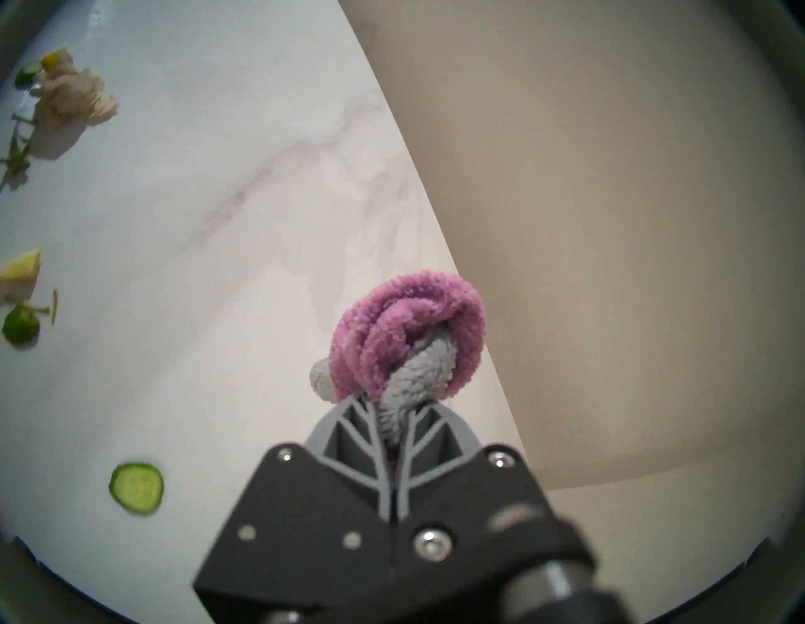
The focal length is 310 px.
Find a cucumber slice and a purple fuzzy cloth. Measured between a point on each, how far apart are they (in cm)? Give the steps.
Cucumber slice: at (135, 484), depth: about 13.7 cm
Purple fuzzy cloth: at (381, 330), depth: about 9.8 cm
Offset in the image plane: about 16.6 cm
Depth offset = 13.7 - 9.8 = 3.9 cm
Distance = sqrt(offset in the image plane^2 + depth offset^2) = sqrt(16.6^2 + 3.9^2) = 17.1 cm
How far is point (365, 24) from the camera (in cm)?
81.6
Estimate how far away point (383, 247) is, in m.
0.46
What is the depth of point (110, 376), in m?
0.15
